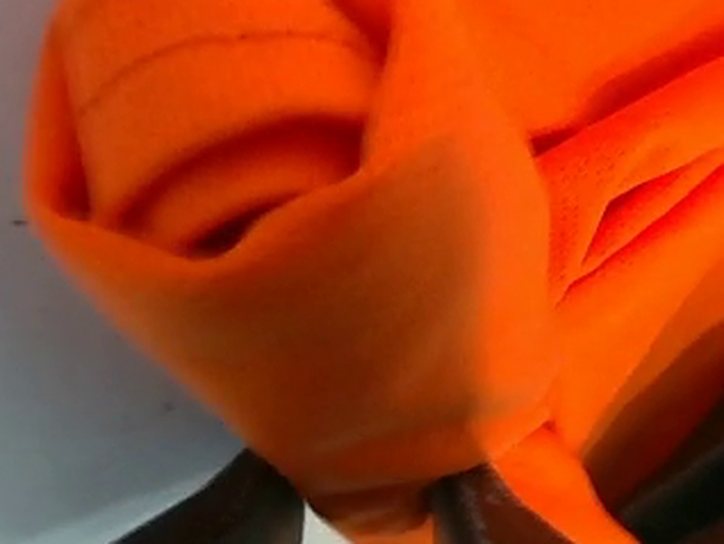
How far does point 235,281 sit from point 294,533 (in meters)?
0.058

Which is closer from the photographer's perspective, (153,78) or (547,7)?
(153,78)

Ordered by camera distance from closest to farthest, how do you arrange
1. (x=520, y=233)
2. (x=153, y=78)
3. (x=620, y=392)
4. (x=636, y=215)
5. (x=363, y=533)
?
(x=153, y=78)
(x=520, y=233)
(x=363, y=533)
(x=636, y=215)
(x=620, y=392)

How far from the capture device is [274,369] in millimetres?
99

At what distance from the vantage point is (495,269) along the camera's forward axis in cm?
10.5

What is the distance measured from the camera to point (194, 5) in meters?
0.084

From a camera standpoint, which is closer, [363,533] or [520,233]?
[520,233]

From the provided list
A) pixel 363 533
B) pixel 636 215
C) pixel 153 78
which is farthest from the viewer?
pixel 636 215

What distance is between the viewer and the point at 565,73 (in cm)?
13.4

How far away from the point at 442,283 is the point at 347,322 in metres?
0.012

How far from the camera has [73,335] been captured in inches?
4.50

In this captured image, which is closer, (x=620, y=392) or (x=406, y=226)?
(x=406, y=226)

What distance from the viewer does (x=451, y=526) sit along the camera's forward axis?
0.329 ft

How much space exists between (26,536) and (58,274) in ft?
0.152

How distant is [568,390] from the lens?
0.578 ft

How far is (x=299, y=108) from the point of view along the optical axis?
0.284 ft

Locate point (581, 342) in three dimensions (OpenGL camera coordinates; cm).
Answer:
(4.2, -1.4, -16.9)

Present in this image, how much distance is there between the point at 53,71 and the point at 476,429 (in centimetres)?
6.7

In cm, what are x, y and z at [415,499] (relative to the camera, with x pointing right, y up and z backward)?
(0.8, -3.2, -12.4)

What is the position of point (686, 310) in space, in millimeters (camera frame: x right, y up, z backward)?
(73, -9, -196)

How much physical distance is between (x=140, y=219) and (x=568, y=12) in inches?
2.82

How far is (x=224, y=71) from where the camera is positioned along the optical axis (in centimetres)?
8.4
